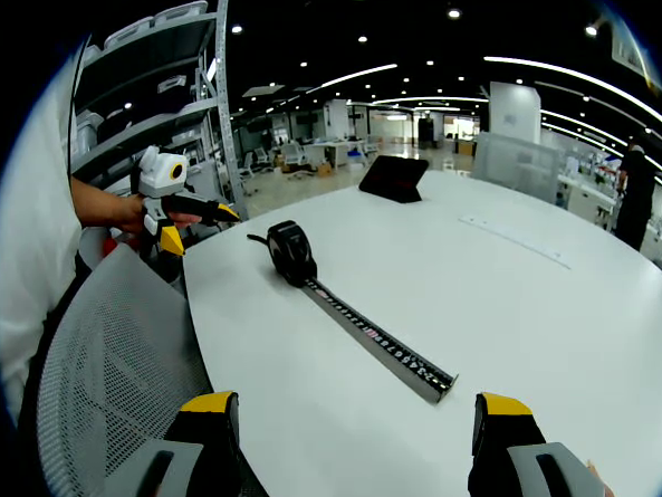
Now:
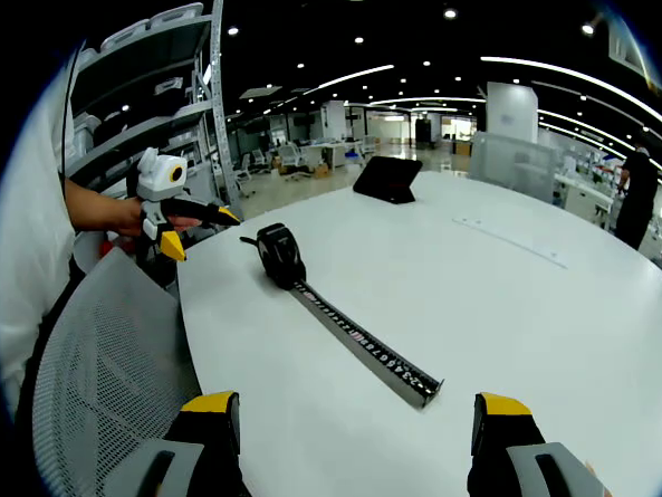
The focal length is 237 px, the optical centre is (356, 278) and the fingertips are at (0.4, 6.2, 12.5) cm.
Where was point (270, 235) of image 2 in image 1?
[282, 232]
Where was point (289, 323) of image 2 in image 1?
[298, 320]
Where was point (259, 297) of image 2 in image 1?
[268, 294]
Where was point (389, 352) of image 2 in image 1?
[403, 348]
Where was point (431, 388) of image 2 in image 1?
[446, 383]
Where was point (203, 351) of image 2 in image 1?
[213, 347]
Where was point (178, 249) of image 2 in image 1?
[177, 244]
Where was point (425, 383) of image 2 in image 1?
[440, 379]
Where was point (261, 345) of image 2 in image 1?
[272, 342]
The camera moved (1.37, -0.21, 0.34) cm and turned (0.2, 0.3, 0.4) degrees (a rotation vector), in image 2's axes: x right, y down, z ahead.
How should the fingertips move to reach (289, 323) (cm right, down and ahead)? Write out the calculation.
In image 1: (298, 320)
Lens distortion: too large to triangulate
Estimated depth: about 28.4 cm
Right of the camera: about -8.4 cm
Down from the camera: about 5.6 cm
Offset = (right, down, depth) - fingertips = (-8.4, 5.6, 28.4) - (0.4, 6.2, 12.5) = (-8.8, -0.6, 15.9) cm
Between the fingers? no
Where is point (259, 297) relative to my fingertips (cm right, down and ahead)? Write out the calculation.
In image 1: (268, 294)
Lens distortion: small
Without the rotation = (268, 294) rotated by (-0.2, -0.3, -0.4) degrees = (267, 295)
Disparity in x = 267 - 259 = 8 px, too small to triangulate
Estimated depth: about 33.7 cm
Right of the camera: about -14.7 cm
Down from the camera: about 2.9 cm
Offset = (right, down, depth) - fingertips = (-14.7, 2.9, 33.7) - (0.4, 6.2, 12.5) = (-15.1, -3.3, 21.2) cm
Between the fingers? no
